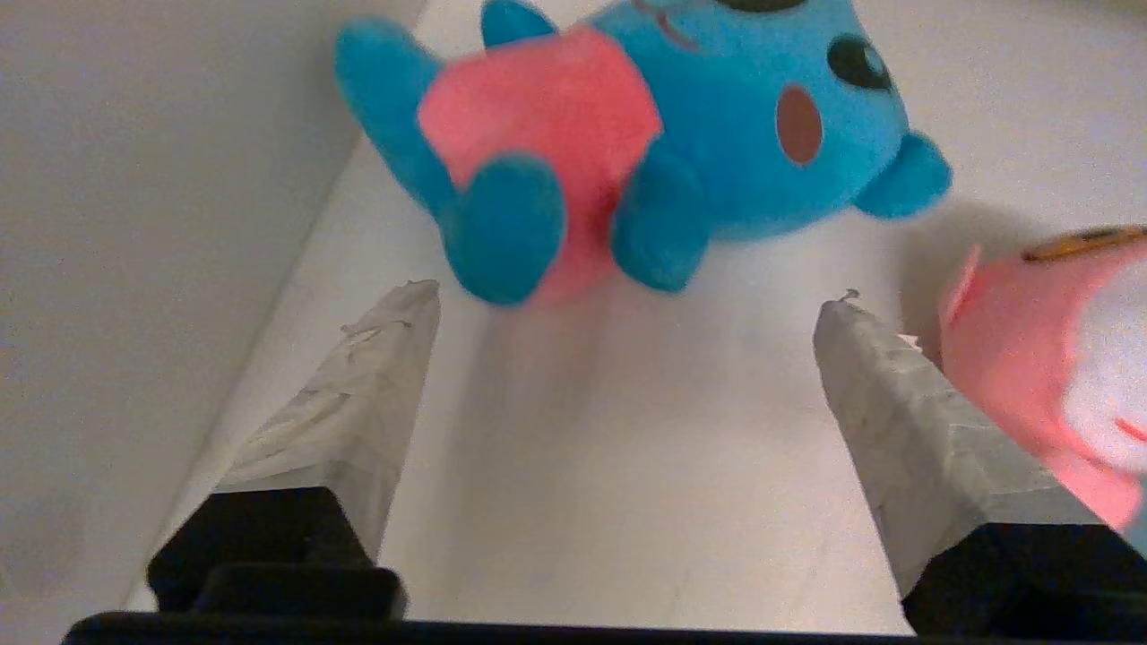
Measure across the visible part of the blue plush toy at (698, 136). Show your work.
Physical size ≈ 15.9 cm
Edges: (386, 161), (906, 120)
Apparent size = √((906 - 386)² + (161 - 120)²) = 522 px
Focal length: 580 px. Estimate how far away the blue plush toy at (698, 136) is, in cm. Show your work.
Distance from the camera = focal length · physical size / apparent size = 580 · 15.9 / 522 = 17.7 cm
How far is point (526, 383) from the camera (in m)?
0.21
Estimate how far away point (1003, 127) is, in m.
0.29
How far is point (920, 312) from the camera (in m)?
0.24
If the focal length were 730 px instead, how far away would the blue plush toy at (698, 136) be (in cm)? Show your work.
Distance from the camera = focal length · physical size / apparent size = 730 · 15.9 / 522 = 22.2 cm
